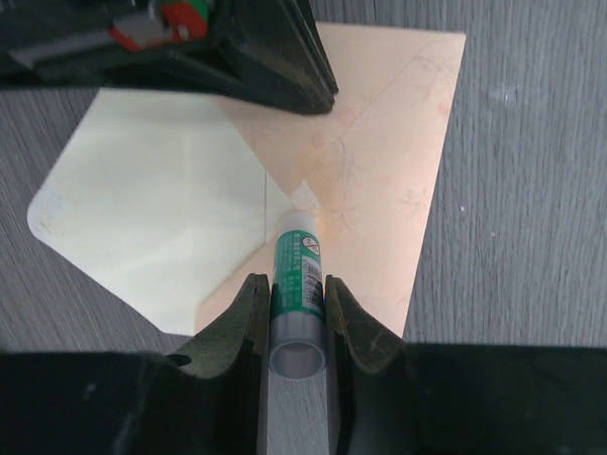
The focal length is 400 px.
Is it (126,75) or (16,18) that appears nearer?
(16,18)

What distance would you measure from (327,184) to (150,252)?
0.100 metres

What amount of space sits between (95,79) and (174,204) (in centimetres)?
7.7

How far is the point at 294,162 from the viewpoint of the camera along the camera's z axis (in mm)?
174

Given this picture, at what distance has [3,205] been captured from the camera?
210mm

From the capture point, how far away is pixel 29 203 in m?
0.207

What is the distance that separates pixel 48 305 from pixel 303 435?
0.175 m

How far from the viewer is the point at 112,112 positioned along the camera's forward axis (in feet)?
0.585

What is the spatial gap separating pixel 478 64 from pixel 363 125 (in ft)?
0.158

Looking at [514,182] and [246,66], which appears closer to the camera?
[246,66]

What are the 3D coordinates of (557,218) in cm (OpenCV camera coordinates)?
(10.8, -0.4, 16.7)

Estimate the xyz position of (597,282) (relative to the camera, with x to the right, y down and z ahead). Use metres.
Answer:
(0.133, 0.025, 0.176)

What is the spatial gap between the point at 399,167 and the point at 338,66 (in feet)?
0.158

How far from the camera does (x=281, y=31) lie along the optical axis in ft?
0.342

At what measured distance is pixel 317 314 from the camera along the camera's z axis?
130 millimetres

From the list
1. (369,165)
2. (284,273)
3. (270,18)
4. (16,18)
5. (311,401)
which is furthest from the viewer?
(311,401)

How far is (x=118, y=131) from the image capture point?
0.595 feet

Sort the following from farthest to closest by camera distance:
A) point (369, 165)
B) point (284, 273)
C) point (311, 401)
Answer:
point (311, 401) > point (369, 165) > point (284, 273)

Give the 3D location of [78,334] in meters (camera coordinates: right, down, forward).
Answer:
(-0.138, 0.066, 0.241)

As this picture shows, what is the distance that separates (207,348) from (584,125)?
0.524 ft

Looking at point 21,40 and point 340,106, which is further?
point 340,106

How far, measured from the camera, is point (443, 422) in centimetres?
3.7

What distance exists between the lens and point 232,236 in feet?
0.636
